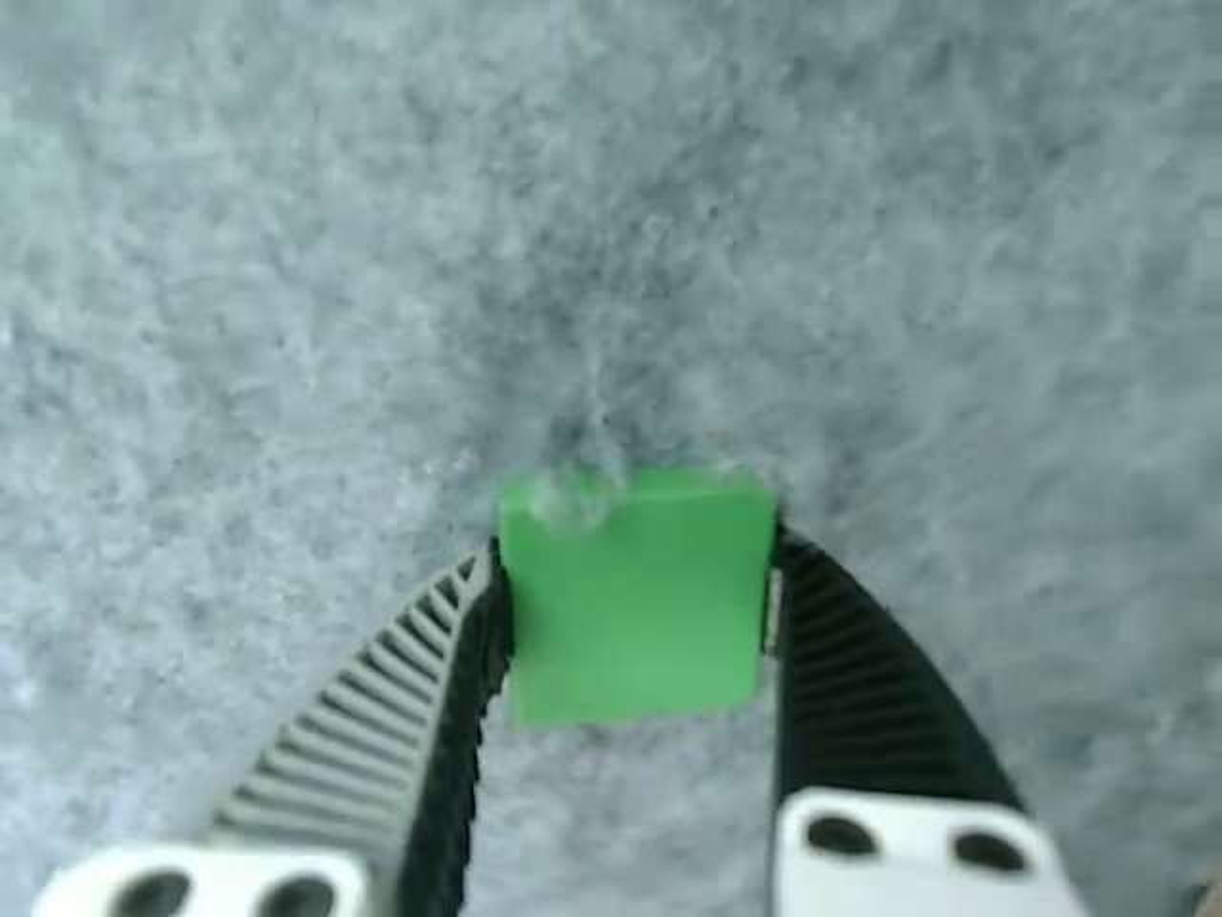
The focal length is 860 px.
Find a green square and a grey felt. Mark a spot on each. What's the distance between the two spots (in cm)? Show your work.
Green square: pixel (638, 606), depth ≈ 11.7 cm
Grey felt: pixel (346, 262), depth ≈ 10.2 cm
Offset in the image plane ≈ 5.5 cm
Depth offset = 11.7 - 10.2 = 1.5 cm
Distance = √(offset in the image plane² + depth offset²) = √(5.5² + 1.5²) = 5.7 cm
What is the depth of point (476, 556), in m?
0.12
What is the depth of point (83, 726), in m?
0.13
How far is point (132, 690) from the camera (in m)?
0.13
